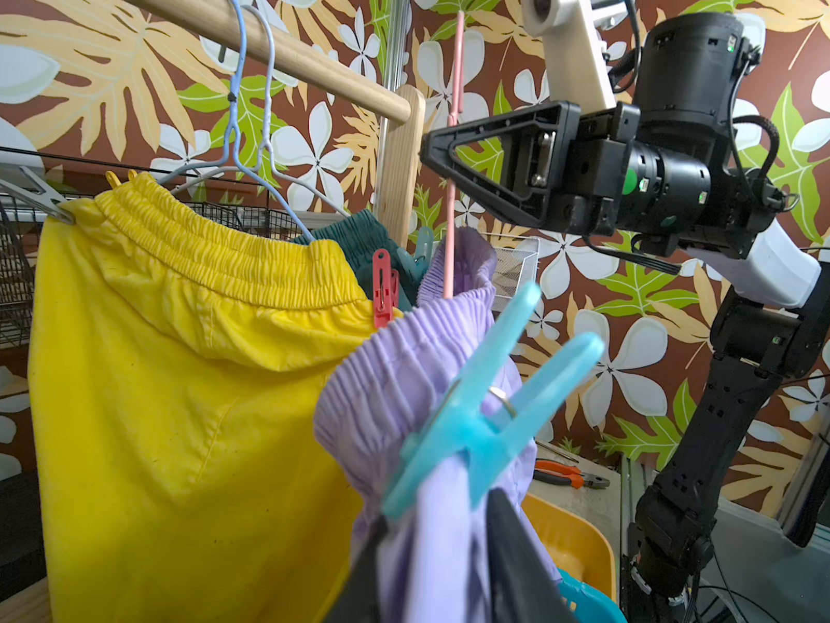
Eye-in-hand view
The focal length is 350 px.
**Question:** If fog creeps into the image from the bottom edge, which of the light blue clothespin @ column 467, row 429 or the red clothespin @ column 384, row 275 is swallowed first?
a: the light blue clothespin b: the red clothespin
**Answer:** a: the light blue clothespin

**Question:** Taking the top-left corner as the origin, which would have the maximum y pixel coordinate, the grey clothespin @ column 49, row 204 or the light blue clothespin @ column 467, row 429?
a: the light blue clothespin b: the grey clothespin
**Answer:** a: the light blue clothespin

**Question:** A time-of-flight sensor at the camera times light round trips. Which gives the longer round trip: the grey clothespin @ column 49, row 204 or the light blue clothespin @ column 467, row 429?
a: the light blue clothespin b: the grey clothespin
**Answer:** b: the grey clothespin

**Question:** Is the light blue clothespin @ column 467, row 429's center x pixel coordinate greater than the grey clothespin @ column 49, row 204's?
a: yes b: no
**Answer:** a: yes

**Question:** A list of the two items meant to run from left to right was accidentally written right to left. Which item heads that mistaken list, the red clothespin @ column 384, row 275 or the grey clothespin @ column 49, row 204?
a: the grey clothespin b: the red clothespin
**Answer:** b: the red clothespin

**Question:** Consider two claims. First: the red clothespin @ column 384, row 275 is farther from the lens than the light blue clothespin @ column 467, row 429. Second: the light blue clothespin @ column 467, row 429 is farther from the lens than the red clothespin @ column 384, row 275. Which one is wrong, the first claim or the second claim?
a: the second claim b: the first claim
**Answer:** a: the second claim

